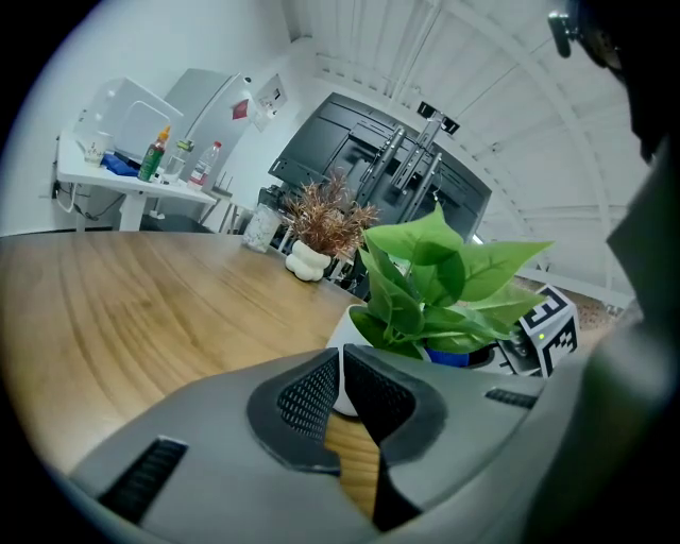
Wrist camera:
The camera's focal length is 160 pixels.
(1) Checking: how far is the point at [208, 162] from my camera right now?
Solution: Around 48 centimetres
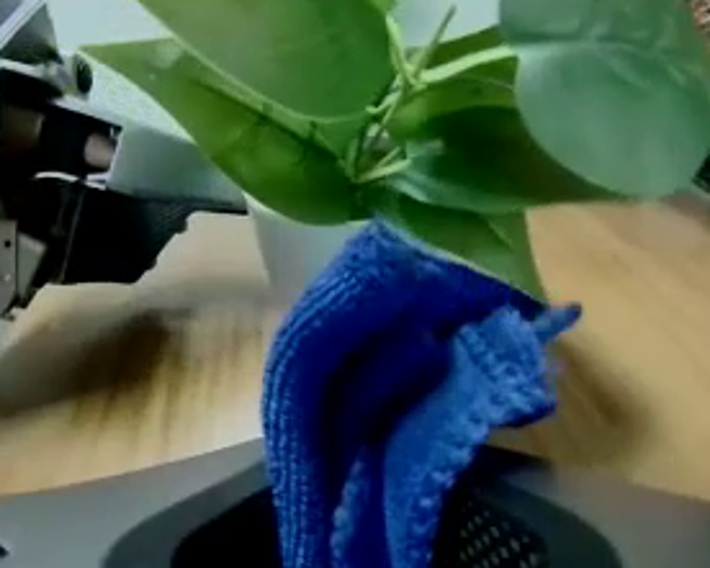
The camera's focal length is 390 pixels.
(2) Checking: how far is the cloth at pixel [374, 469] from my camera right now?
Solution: Around 9 centimetres
